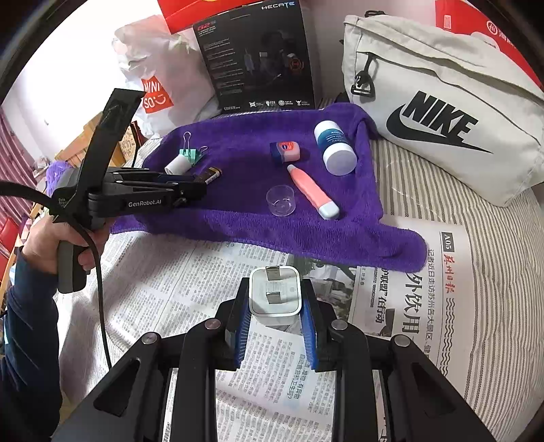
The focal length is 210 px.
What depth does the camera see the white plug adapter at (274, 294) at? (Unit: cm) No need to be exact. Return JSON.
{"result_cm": 10}
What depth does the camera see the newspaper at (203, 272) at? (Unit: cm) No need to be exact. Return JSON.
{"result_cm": 19}
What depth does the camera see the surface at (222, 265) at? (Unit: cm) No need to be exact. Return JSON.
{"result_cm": 19}
